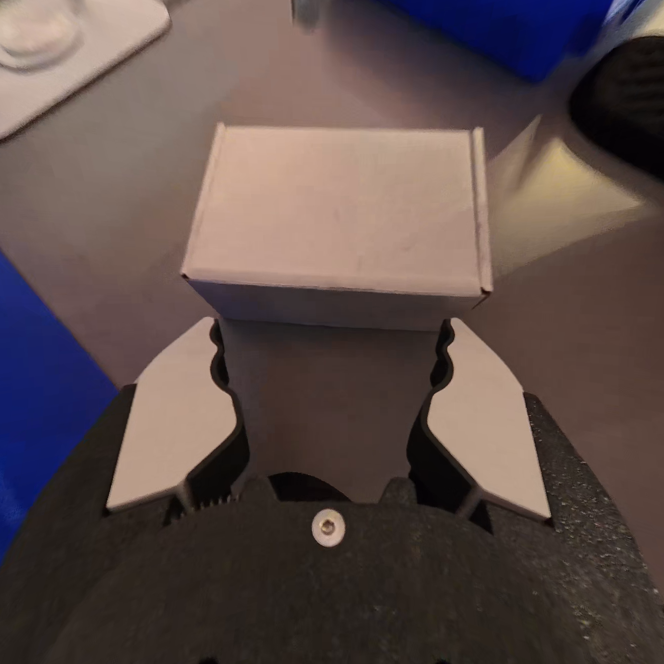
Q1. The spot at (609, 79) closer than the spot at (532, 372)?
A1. No

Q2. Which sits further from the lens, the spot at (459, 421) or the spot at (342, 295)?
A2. The spot at (342, 295)

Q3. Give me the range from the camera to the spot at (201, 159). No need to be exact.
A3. 23 cm

